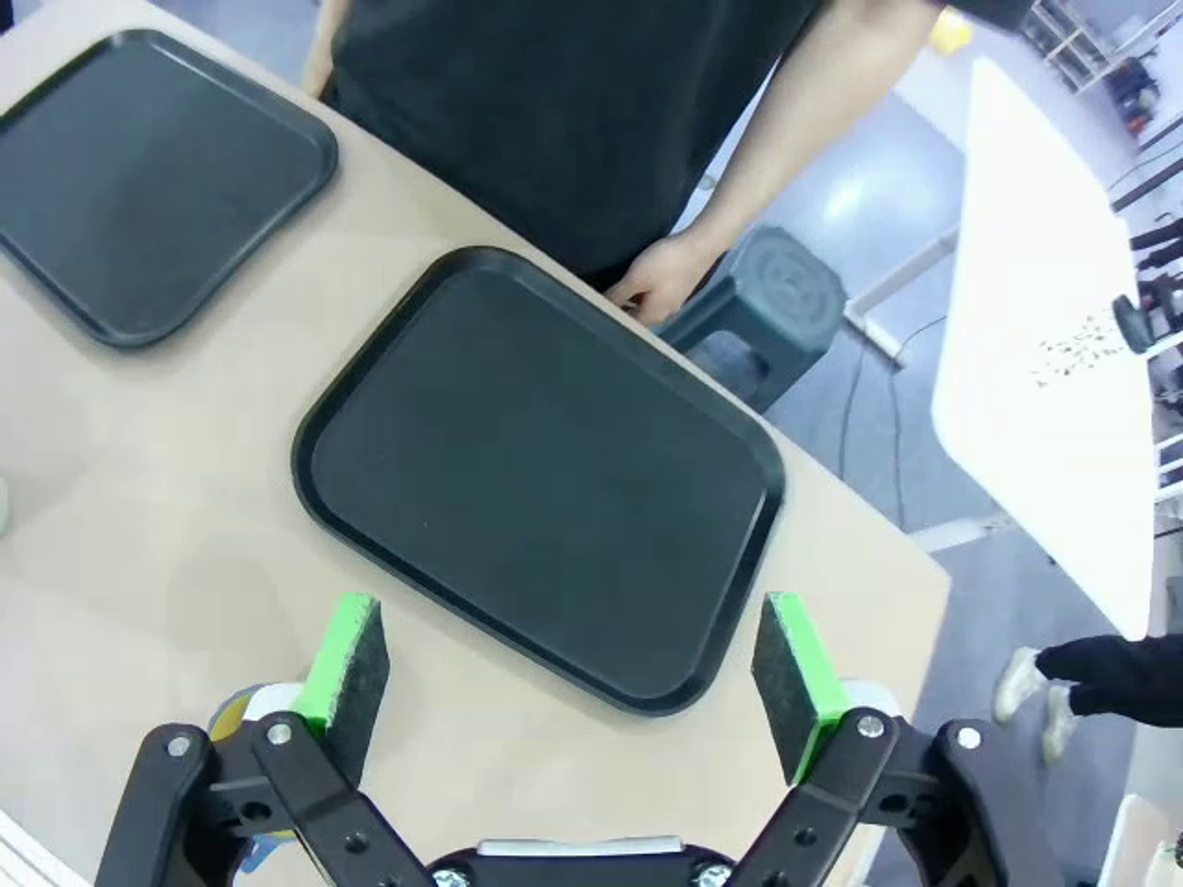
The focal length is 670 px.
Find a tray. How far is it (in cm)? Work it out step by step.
Pixel: (531, 466)
Edge pixels: (360, 353), (744, 600)
Size in the image = √((744 - 360)² + (600 - 353)²) = 457 px
Physical size ≈ 34.5 cm
Depth = focal length · physical size / size in the image = 670 · 34.5 / 457 = 50.6 cm
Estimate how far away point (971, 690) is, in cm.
169.1
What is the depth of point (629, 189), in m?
0.52
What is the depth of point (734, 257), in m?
1.28
